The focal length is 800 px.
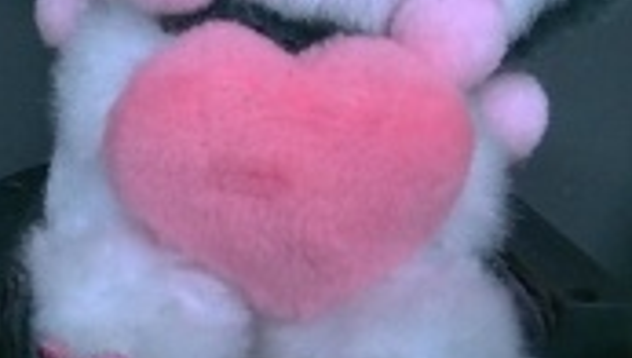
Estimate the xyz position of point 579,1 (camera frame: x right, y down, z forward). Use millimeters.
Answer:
(21, -14, 70)

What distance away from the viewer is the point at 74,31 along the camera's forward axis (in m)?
0.067

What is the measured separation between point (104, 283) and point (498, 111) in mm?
39

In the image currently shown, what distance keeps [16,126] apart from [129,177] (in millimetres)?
82

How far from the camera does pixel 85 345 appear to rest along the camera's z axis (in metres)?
0.059

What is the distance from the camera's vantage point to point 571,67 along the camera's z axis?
0.150 metres

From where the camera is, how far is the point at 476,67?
6.4cm

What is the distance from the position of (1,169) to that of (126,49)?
77 millimetres

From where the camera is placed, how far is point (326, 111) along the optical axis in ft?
0.181

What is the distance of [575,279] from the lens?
8.2 centimetres

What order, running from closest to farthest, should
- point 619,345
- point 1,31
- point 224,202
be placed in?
point 224,202 → point 619,345 → point 1,31

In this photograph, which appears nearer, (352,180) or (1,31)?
(352,180)

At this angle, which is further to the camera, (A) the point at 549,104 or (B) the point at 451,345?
(A) the point at 549,104

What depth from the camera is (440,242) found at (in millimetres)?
62

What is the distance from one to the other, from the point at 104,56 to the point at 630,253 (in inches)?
4.50

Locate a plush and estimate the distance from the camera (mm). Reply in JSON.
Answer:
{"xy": [283, 129], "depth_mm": 54}

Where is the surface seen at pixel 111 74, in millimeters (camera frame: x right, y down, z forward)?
(-16, -8, 61)

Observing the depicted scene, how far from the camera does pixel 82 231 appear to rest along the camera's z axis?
0.060 m
